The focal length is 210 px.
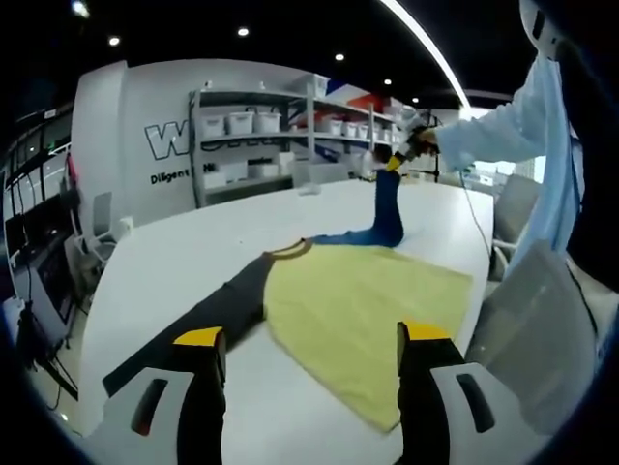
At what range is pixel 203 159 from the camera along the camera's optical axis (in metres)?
2.296

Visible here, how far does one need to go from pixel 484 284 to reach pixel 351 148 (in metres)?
4.161

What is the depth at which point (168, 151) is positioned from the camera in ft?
6.385

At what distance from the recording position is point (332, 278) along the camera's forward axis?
392 millimetres

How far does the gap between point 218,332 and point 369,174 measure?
1.700 meters

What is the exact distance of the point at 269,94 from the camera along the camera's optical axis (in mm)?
2098

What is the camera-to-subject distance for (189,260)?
1.532 feet

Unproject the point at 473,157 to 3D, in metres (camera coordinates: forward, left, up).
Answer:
(0.365, -0.394, 0.183)

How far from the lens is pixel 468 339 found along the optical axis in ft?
0.691

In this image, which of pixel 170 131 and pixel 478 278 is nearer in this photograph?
pixel 478 278

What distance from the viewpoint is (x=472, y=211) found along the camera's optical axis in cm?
79.2

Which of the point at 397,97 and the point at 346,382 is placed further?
the point at 397,97

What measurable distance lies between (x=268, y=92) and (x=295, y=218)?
2.116 metres

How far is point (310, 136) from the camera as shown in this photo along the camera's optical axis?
2.528 meters

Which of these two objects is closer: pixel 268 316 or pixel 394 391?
pixel 394 391

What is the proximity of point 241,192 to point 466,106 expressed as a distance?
5574 millimetres

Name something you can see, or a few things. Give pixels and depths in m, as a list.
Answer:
- blue sleeve (387, 209): 0.525 m
- white table (174, 262): 0.456 m

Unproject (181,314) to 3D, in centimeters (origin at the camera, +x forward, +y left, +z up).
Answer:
(28.7, 23.3, -14.5)
